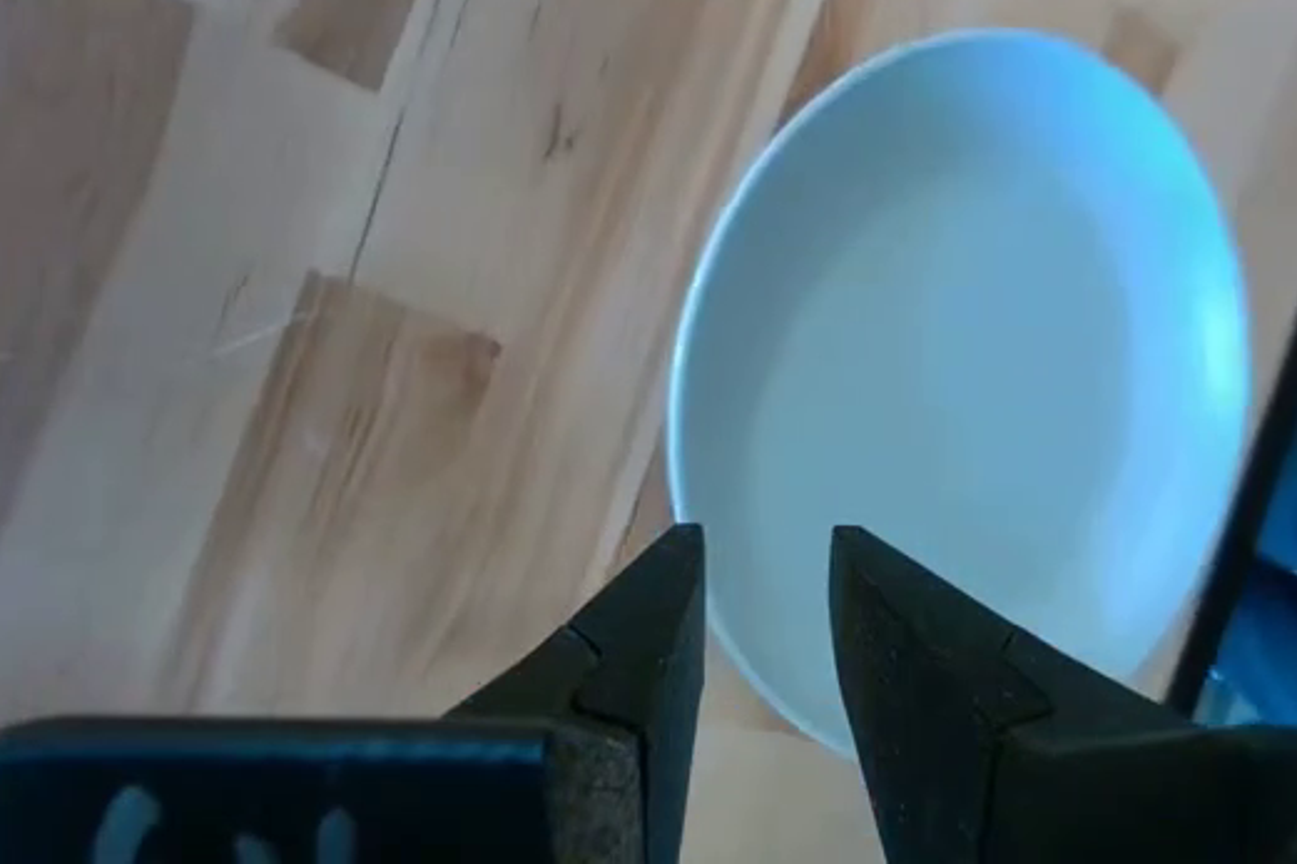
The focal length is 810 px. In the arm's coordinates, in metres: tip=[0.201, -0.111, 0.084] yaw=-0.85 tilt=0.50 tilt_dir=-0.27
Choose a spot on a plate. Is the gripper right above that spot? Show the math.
Plate: at (974, 342)
Spot straight below the gripper: (583, 470)
Error right in the picture ≈ 0.118 m
Error up in the picture ≈ 0.031 m
Picture right, in the arm's axes = (cos(yaw), sin(yaw)) = (cos(-0.85), sin(-0.85)) = (0.660, -0.751)
Picture up, in the arm's axes = (-sin(yaw), cos(yaw)) = (0.751, 0.660)
Move = error right × picture right + error up × picture up = 0.118 × (0.660, -0.751) + 0.031 × (0.751, 0.660) = (0.101, -0.068) m
Target = tip + move = (0.201, -0.111) + (0.101, -0.068) = (0.302, -0.179) m
Distance to move = √(0.101² + (-0.068)²) = 0.122 m
Lined up (within 0.02 m)? 0.122 ≥ 0.02, so no
